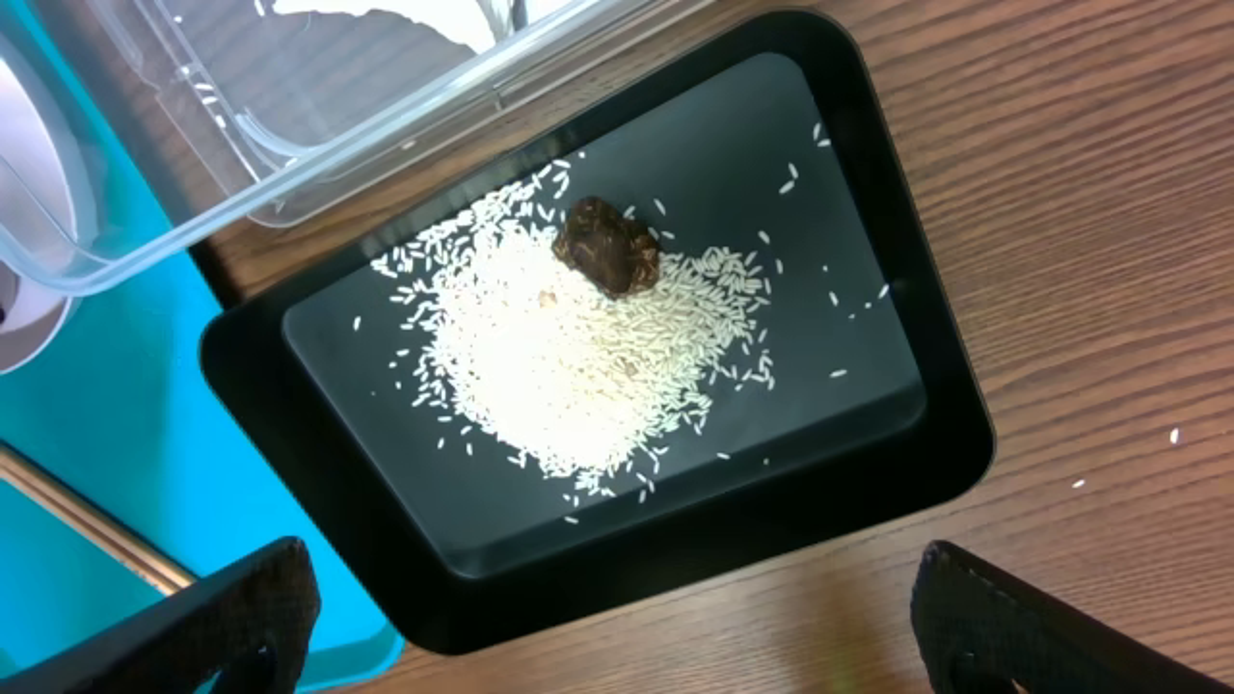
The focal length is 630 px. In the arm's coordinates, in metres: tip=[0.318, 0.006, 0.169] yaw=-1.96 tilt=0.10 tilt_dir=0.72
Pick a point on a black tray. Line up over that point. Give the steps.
Black tray: at (438, 519)
Spot straight below the gripper: (652, 278)
Gap right in the picture ≈ -0.105 m
Gap up in the picture ≈ -0.134 m
Picture right, in the arm's axes = (cos(yaw), sin(yaw)) = (cos(-1.96), sin(-1.96)) = (-0.379, -0.925)
Picture up, in the arm's axes = (-sin(yaw), cos(yaw)) = (0.925, -0.379)
Move = gap right × picture right + gap up × picture up = -0.105 × (-0.379, -0.925) + (-0.134) × (0.925, -0.379) = (-0.084, 0.148) m
New position = tip + move = (0.318, 0.006) + (-0.084, 0.148) = (0.234, 0.154) m
Distance to move = √((-0.084)² + 0.148²) = 0.170 m
Lined up to begin with (within 0.02 m)? 0.170 ≥ 0.02, so no
